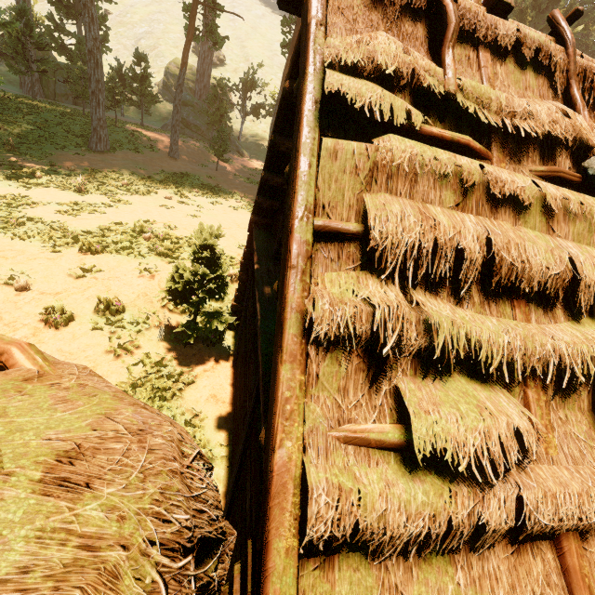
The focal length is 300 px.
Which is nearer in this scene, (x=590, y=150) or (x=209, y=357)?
(x=590, y=150)

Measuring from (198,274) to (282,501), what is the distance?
6.46 m

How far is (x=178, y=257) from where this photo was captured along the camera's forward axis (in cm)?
1088

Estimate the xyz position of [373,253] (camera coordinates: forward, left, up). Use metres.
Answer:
(2.42, -0.62, 0.36)

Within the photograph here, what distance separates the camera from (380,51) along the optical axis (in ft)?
9.34

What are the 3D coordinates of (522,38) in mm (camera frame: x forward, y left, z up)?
(3576, -2699, 3112)

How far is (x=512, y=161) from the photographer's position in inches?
128

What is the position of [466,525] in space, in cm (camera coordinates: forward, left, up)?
(181, -103, -139)

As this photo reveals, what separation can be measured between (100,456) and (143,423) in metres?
0.31

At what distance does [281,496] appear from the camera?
5.49ft

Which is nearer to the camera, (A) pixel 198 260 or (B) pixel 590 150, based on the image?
(B) pixel 590 150

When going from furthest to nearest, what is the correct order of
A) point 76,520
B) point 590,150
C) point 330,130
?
point 590,150, point 330,130, point 76,520

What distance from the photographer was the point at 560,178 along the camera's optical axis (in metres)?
3.29

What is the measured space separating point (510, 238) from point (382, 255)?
1.22 metres

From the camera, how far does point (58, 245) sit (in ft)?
32.1

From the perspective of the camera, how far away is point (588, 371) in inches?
102

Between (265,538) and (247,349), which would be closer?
(265,538)

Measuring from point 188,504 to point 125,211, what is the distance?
1611 cm

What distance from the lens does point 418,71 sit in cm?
291

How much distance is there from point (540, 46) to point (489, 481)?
16.2 ft

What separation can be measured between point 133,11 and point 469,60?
8008cm

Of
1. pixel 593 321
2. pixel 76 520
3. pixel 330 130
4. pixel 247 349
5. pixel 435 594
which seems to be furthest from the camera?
pixel 247 349

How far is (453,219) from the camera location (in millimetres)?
2533
